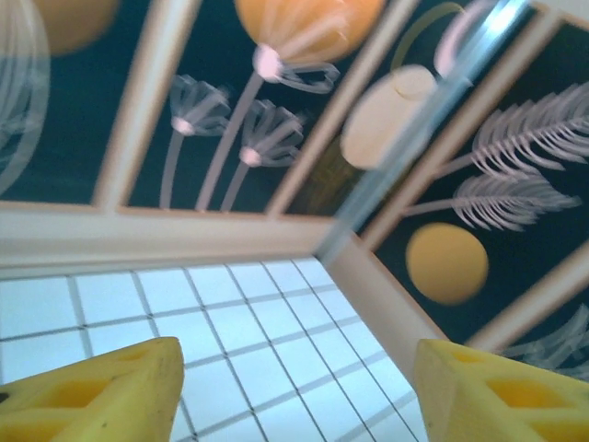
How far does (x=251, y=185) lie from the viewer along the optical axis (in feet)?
2.358

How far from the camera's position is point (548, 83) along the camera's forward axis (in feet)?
2.227

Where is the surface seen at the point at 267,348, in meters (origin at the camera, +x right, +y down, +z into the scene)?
(-0.047, 0.231, 0.671)

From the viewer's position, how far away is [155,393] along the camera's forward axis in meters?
0.078

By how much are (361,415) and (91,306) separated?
1.641ft

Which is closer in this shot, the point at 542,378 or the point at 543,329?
the point at 542,378

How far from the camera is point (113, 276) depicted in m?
0.618

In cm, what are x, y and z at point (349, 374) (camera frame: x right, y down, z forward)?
(11.3, 30.2, 72.5)

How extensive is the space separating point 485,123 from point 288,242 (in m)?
0.523

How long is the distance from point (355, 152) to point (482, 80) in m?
0.301

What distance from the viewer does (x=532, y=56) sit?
2.299 feet

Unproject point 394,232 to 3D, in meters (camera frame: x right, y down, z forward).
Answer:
(0.253, 0.023, 0.907)

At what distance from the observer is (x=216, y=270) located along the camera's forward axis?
2.490 feet

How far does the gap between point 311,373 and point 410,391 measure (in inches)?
9.89

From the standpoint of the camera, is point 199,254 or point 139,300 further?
point 199,254

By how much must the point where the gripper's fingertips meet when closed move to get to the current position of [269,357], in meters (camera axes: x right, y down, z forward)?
(-0.044, 0.209, 0.562)

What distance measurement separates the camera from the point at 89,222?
57.9 cm

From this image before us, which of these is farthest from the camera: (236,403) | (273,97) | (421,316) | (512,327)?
(421,316)

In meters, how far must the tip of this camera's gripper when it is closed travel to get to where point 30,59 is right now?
0.467

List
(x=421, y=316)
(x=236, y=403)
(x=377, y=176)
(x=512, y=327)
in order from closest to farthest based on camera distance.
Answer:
(x=236, y=403) < (x=512, y=327) < (x=421, y=316) < (x=377, y=176)

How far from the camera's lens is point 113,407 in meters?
0.061

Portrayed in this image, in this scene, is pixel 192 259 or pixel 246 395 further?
pixel 192 259

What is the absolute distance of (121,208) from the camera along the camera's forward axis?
0.593 m

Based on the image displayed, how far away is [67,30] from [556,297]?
857 millimetres

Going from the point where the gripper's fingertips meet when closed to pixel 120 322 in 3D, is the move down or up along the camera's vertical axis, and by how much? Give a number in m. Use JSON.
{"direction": "down", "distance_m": 0.120}

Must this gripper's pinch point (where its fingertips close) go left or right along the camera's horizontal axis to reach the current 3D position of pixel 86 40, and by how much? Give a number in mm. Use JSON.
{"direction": "left", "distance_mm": 235}

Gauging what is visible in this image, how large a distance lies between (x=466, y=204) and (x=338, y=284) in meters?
0.366
